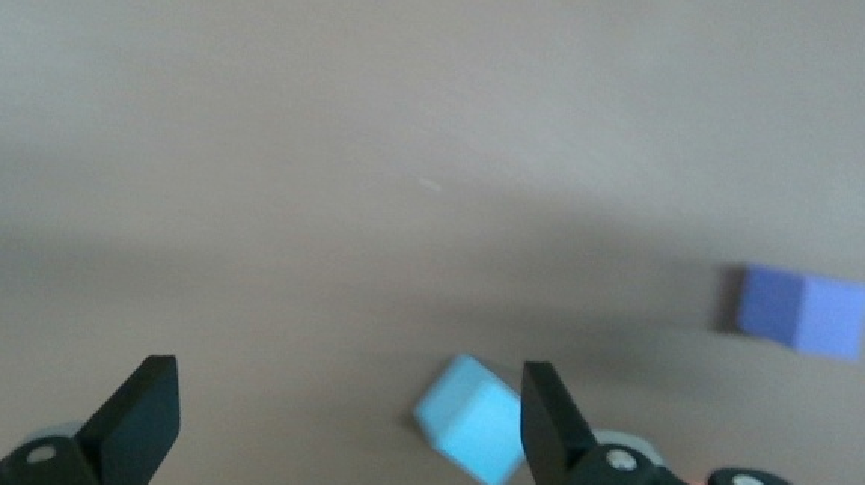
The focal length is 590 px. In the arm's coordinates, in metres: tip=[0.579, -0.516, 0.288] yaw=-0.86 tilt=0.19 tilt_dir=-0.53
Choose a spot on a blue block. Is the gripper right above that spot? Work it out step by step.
Blue block: at (467, 414)
Going straight down, the gripper lands at: (306, 247)
Error right in the image ≈ 0.110 m
Error up in the image ≈ -0.119 m
Image right, in the arm's axes = (cos(yaw), sin(yaw)) = (cos(-0.86), sin(-0.86)) = (0.652, -0.758)
Image up, in the arm's axes = (-sin(yaw), cos(yaw)) = (0.758, 0.652)
Move = error right × image right + error up × image up = 0.110 × (0.652, -0.758) + (-0.119) × (0.758, 0.652) = (-0.018, -0.161) m
New position = tip + move = (0.579, -0.516) + (-0.018, -0.161) = (0.561, -0.677) m
Distance to move = √((-0.018)² + (-0.161)²) = 0.162 m
Lined up (within 0.02 m)? 0.162 ≥ 0.02, so no
